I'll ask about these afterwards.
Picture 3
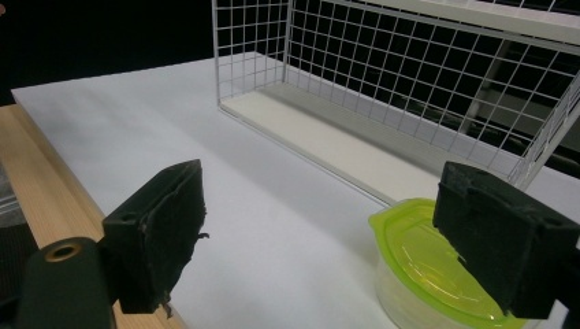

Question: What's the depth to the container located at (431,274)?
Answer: Somewhere near 19.6 cm.

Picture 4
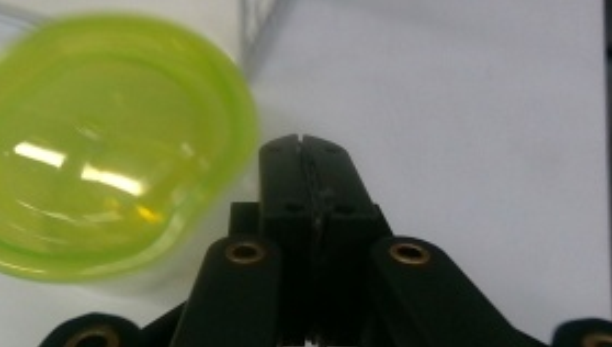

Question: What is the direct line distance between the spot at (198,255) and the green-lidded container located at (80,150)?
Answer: About 6.7 cm, straight-line.

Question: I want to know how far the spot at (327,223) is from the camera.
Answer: About 7.9 cm.

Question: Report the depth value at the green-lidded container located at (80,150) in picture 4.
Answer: I'd say 14.8 cm.

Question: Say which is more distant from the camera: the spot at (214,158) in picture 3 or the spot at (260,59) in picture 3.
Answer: I think the spot at (260,59) in picture 3.

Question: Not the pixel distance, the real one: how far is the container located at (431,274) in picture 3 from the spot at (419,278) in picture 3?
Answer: 1.1 cm

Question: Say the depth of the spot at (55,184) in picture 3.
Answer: Around 33.0 cm.

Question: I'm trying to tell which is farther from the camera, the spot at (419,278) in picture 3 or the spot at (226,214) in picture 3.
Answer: Farther: the spot at (226,214) in picture 3

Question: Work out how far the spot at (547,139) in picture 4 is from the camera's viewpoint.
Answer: 24.0 cm or so.

